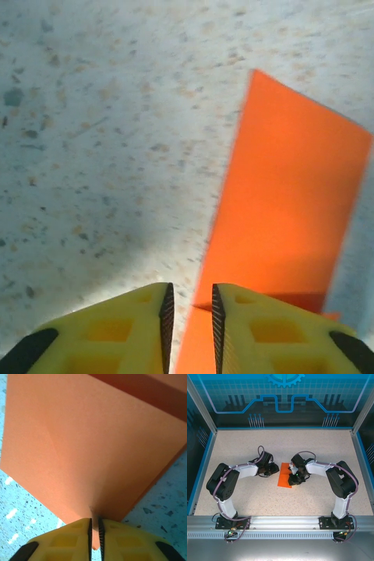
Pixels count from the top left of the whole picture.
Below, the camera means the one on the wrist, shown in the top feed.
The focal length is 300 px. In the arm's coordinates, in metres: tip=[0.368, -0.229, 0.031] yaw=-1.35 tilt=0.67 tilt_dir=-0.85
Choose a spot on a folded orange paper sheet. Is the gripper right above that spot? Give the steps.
Folded orange paper sheet: pixel (290, 194)
Where the gripper would land: (160, 272)
Gap right in the picture ~ 0.068 m
Gap up in the picture ~ 0.022 m
Picture right, in the arm's axes = (cos(yaw), sin(yaw)) = (cos(-1.35), sin(-1.35)) = (0.219, -0.976)
Picture up, in the arm's axes = (-sin(yaw), cos(yaw)) = (0.976, 0.219)
Move = gap right * picture right + gap up * picture up = 0.068 * (0.219, -0.976) + 0.022 * (0.976, 0.219) = (0.036, -0.062) m
New position = tip + move = (0.368, -0.229) + (0.036, -0.062) = (0.404, -0.291) m
Length of the move = sqrt(0.036**2 + (-0.062)**2) = 0.072 m
Lined up (within 0.02 m)? 0.072 >= 0.02, so no
